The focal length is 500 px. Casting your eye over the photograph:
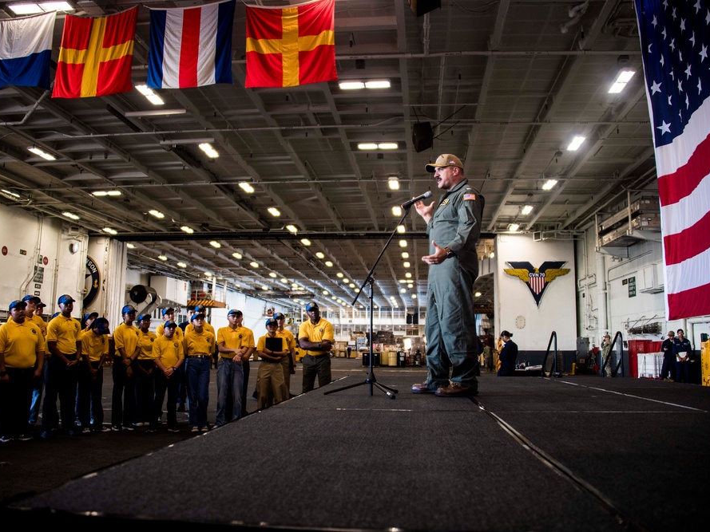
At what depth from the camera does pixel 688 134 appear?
12.2ft

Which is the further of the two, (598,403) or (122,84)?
(122,84)

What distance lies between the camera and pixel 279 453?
5.85ft

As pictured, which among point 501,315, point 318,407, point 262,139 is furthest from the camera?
point 501,315

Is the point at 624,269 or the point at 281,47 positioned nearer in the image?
the point at 281,47

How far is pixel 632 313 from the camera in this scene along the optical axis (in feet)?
55.2

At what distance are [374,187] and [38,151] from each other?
33.2 feet

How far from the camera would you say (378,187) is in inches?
679

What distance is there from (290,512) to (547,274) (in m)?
21.1

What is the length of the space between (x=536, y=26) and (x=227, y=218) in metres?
15.7

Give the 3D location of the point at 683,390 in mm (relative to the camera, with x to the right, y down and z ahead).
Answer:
(3229, 1225, 4976)

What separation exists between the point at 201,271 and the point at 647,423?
117 ft

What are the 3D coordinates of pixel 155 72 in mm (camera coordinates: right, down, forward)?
(-3029, -2944, 7581)

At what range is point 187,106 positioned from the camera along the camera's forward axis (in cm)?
1125

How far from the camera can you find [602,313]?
735 inches

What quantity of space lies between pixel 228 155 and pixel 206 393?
9174 mm

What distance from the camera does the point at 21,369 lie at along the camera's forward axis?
6354 millimetres

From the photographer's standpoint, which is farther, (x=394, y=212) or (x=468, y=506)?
(x=394, y=212)

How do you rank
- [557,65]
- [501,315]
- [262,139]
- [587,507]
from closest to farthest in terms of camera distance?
[587,507]
[557,65]
[262,139]
[501,315]

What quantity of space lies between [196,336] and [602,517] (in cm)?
741

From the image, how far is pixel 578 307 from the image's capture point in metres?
20.8

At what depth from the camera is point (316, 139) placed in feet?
44.3

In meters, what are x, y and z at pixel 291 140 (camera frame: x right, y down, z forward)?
(-1.72, -3.37, 13.47)
